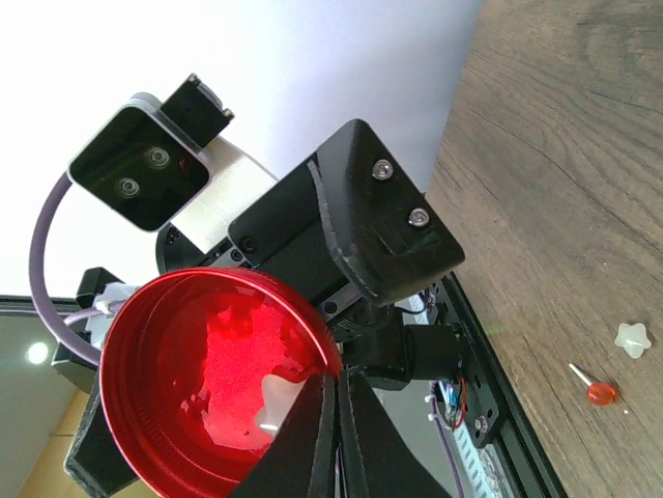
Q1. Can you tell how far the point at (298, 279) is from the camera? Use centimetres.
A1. 17.2 cm.

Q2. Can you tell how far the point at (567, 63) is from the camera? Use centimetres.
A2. 32.4 cm.

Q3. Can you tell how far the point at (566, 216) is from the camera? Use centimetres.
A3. 31.4 cm.

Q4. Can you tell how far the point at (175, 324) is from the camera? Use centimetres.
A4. 11.0 cm.

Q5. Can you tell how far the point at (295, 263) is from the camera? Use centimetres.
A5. 17.0 cm.

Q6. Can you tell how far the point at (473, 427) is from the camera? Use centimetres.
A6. 41.4 cm.

